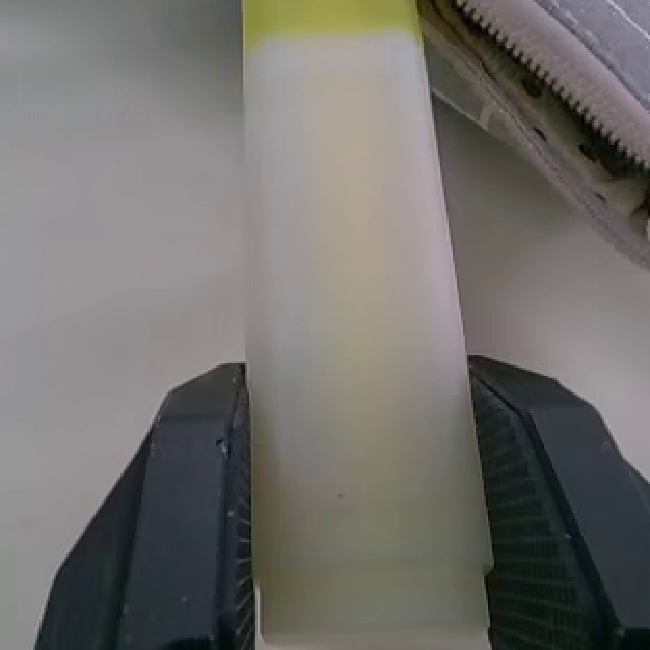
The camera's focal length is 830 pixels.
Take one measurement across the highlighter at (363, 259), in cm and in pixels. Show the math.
Physical size ≈ 2.4 cm
Edges: (248, 264), (451, 256)
Size in the image = √((451 - 248)² + (264 - 256)²) = 203 px
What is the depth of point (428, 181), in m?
0.100
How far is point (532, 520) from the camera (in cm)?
6.9
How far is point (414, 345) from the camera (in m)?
0.089
